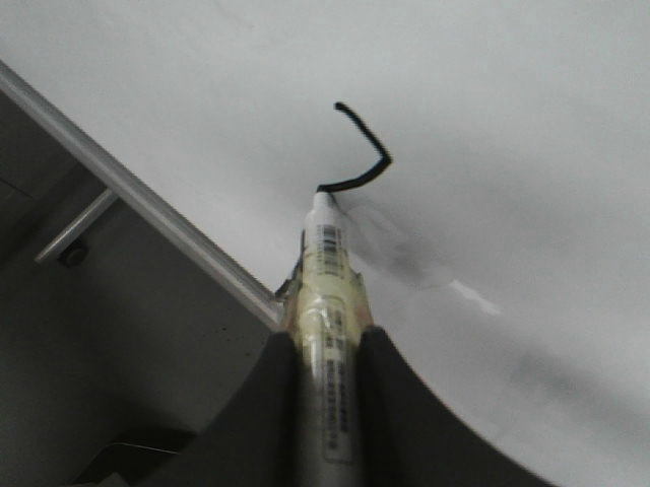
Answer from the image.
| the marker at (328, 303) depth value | 11.8 centimetres. |
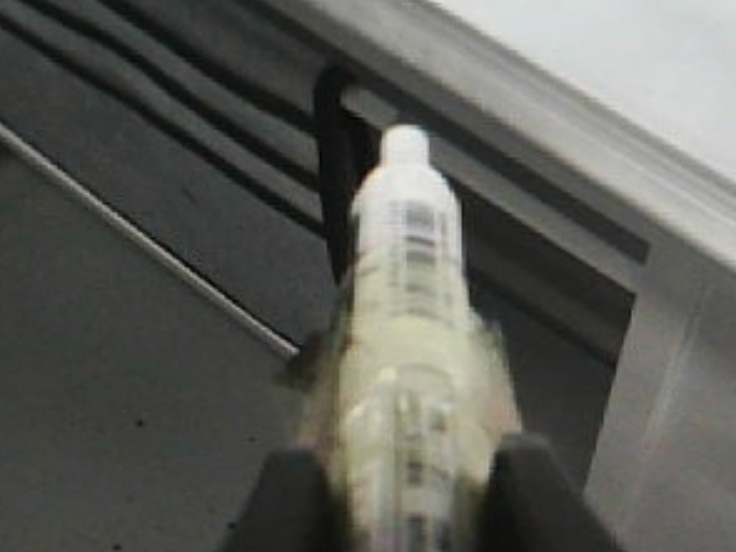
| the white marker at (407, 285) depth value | 13.4 centimetres. |
